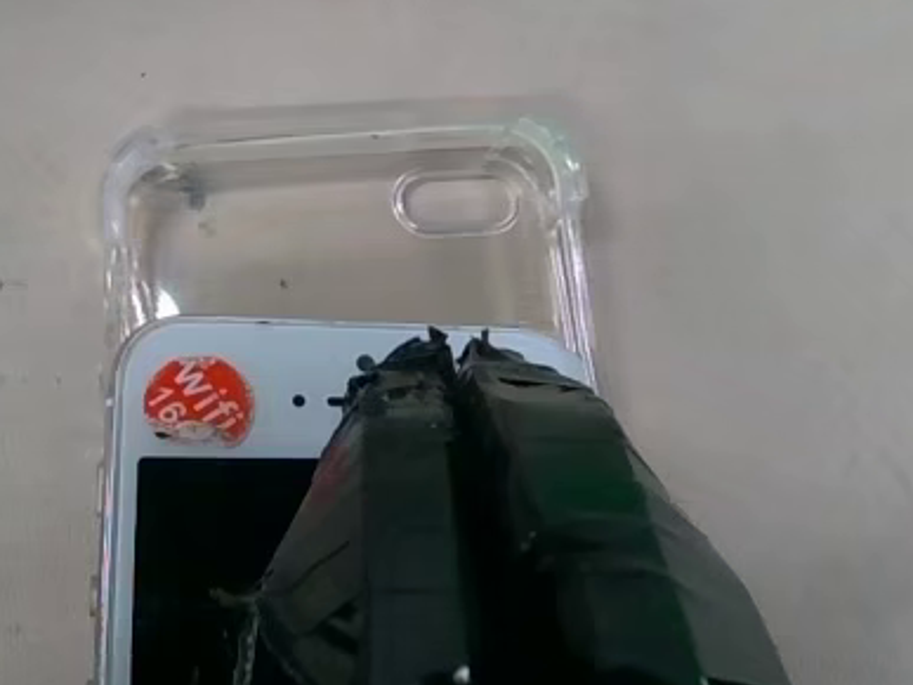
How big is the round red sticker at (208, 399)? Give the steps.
Real size ≈ 1.1 cm
Opposite edges: (145, 394), (253, 404)
Size in pixels = sqrt((253 - 145)^2 + (404 - 394)^2) = 108 px
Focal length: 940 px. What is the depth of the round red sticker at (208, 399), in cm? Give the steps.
Distance = focal length * real size / size in pixels = 940 * 1.1 / 108 = 9.6 cm
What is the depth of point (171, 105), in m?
0.11
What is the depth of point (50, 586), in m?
0.10
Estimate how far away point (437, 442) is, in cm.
7.7
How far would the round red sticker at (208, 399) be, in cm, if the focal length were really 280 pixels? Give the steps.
Distance = focal length * real size / size in pixels = 280 * 1.1 / 108 = 2.9 cm
